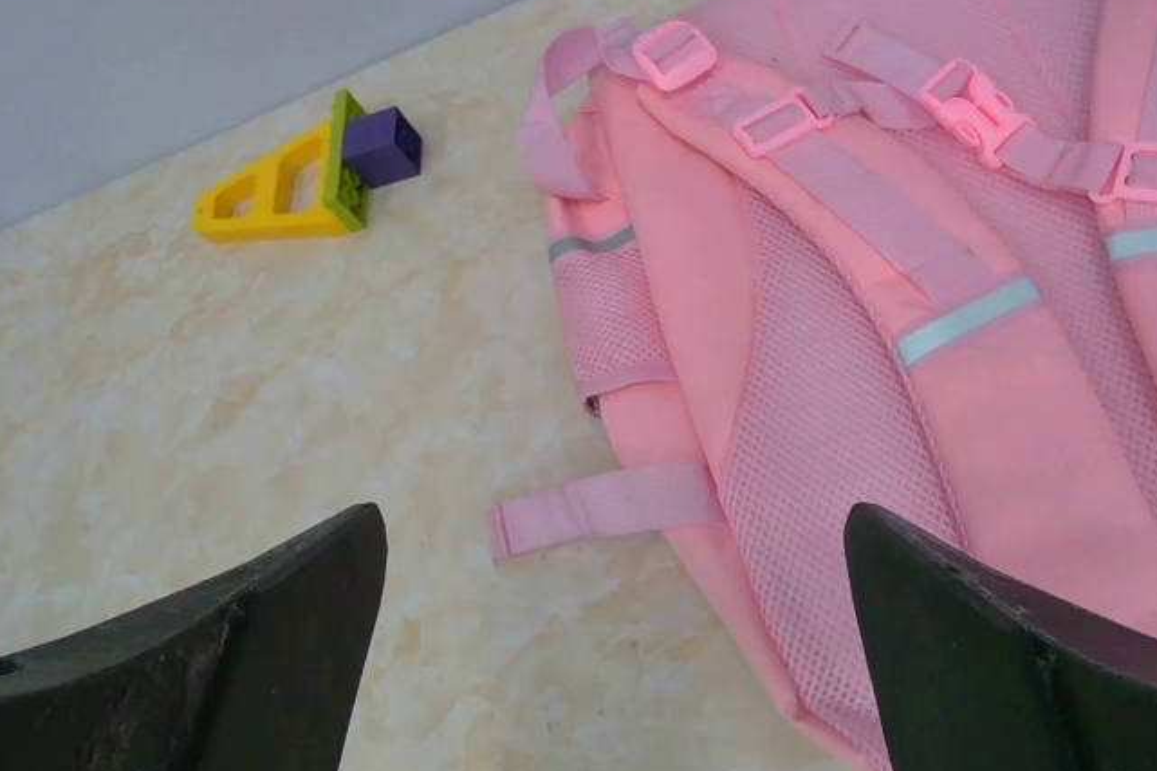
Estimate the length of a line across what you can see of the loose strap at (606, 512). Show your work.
Physical span ≈ 2.6 cm
Endpoints: (600, 473), (610, 538)
Apparent span = sqrt((610 - 600)^2 + (538 - 473)^2) = 66 px
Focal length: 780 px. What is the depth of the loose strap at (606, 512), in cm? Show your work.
Depth = focal length * physical span / apparent span = 780 * 2.6 / 66 = 30.7 cm
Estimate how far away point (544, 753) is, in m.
0.342
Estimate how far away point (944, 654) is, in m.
0.101
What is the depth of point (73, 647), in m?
0.078
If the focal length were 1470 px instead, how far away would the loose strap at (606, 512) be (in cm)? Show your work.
Depth = focal length * physical span / apparent span = 1470 * 2.6 / 66 = 57.9 cm
